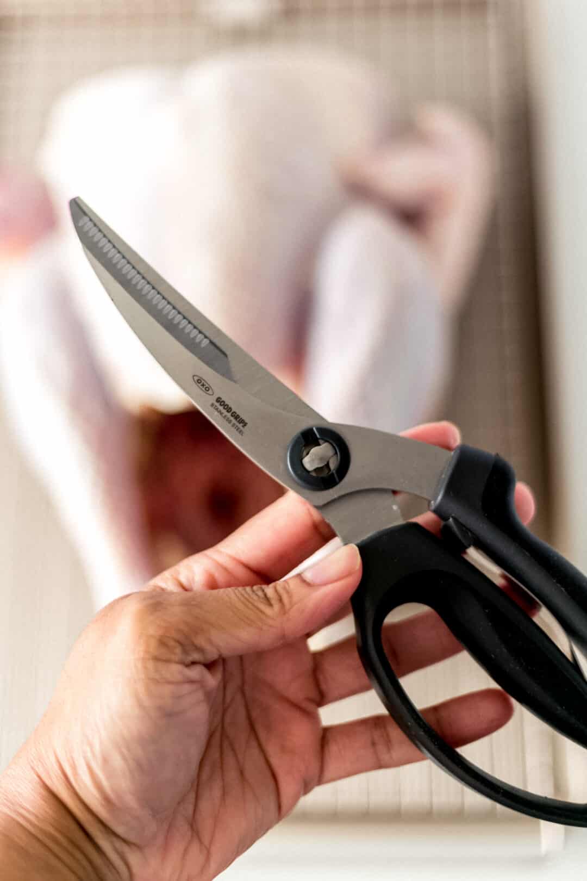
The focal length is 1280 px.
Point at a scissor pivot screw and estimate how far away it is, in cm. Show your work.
Position in the image: (318, 458)
Edges: (307, 428), (329, 488)
Size in pixels = sqrt((329 - 307)^2 + (488 - 428)^2) = 64 px
Real size: about 1.9 cm
Depth = focal length * real size / size in pixels = 1280 * 1.9 / 64 = 38.0 cm
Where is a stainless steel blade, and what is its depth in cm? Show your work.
Position in the image: (255, 392)
Edges: (70, 204), (400, 516)
Size in pixels = sqrt((400 - 70)^2 + (516 - 204)^2) = 454 px
Real size: about 13.9 cm
Depth = focal length * real size / size in pixels = 1280 * 13.9 / 454 = 39.2 cm
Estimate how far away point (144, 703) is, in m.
0.374
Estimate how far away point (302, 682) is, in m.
0.437
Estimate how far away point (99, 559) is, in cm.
52.7
